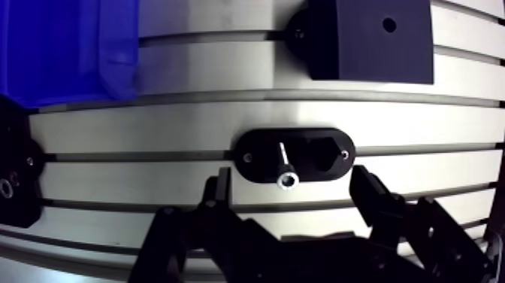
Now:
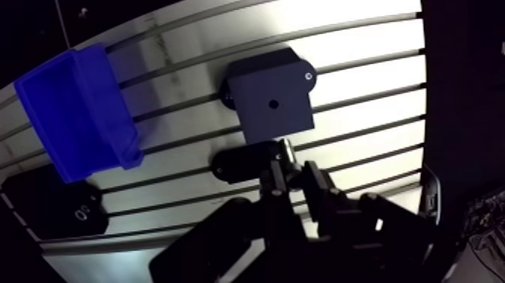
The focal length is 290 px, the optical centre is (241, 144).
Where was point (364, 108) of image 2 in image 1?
[451, 114]
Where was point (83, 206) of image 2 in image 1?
[13, 174]
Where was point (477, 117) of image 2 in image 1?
hidden
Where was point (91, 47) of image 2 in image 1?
out of view
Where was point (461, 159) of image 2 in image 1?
hidden
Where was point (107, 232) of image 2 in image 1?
[33, 231]
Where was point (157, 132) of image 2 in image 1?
[168, 72]
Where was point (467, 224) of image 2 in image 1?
out of view
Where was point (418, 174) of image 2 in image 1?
[483, 227]
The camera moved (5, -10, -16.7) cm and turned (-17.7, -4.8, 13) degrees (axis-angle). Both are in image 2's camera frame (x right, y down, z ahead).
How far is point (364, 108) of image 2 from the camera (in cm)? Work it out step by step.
Same point in image 1: (451, 114)
Lens distortion: too large to triangulate
Estimated depth: about 36.1 cm
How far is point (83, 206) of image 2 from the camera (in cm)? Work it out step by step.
Same point in image 1: (13, 174)
Lens distortion: too large to triangulate
Estimated depth: about 43.7 cm
